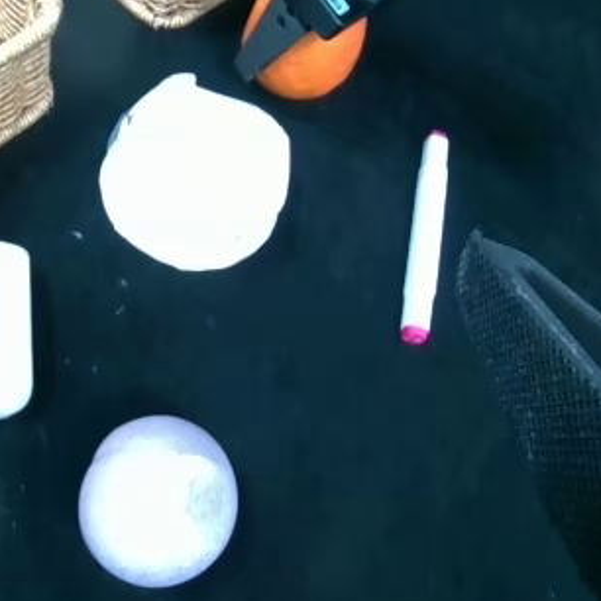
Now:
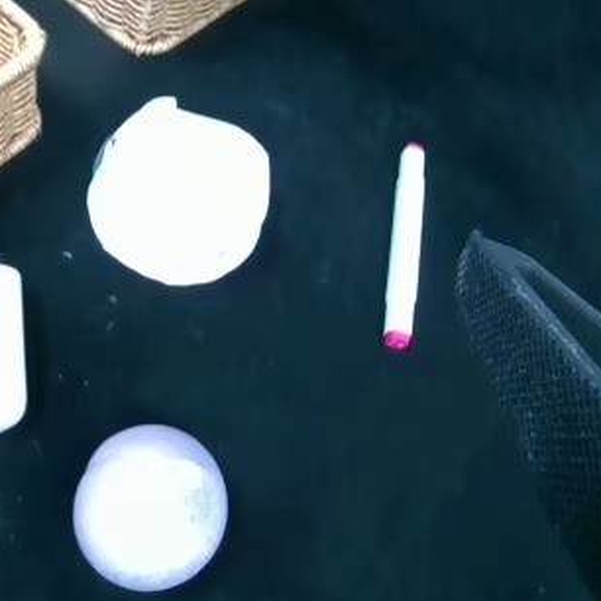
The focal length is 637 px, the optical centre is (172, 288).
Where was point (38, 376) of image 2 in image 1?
[45, 360]
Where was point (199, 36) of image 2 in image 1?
[219, 10]
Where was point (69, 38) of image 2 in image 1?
[84, 8]
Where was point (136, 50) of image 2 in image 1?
[154, 22]
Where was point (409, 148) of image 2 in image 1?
[433, 136]
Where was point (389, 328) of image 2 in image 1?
[406, 323]
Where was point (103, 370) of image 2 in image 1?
[111, 356]
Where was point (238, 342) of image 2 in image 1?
[251, 332]
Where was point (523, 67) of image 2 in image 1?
[552, 56]
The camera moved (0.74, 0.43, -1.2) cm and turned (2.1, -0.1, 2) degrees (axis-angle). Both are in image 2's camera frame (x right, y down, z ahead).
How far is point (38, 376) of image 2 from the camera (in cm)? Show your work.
In image 1: (45, 360)
Lens distortion: small
Corrected for the turn = (45, 360) rotated by (-2.1, 0.1, -2) degrees = (49, 388)
Shift in y = 388 - 376 = 12 px
Pixels from centre = 388 - 288 = 100 px
Depth = (focal length × move down - pixels from centre × move ahead) / shift = (637 × 0.43 - 100 × (-1.2)) / 12 = (273.91 - (-120)) / 12 = 393.91 / 12 = 32.8 cm
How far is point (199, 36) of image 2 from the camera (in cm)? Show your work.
In image 1: (219, 10)
Lens distortion: small
Corrected for the turn = (219, 10) rotated by (-2.1, 0.1, -2) degrees = (210, 36)
Shift in x = 210 - 199 = 11 px
Pixels from centre = 210 - 172 = 38 px
Depth = (focal length × move right - pixels from centre × move ahead) / shift = (637 × 0.74 - 38 × (-1.2)) / 11 = (471.38 - (-45.6)) / 11 = 516.98 / 11 = 47.0 cm
